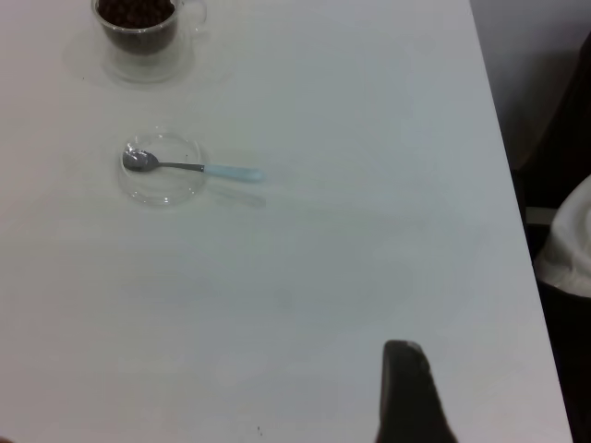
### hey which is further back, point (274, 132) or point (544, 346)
point (274, 132)

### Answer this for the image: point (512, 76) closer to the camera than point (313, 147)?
nope

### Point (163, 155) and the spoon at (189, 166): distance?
29 mm

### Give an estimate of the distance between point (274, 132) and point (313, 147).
44 mm

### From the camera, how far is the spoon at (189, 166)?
559 mm

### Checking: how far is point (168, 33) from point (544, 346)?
465 mm

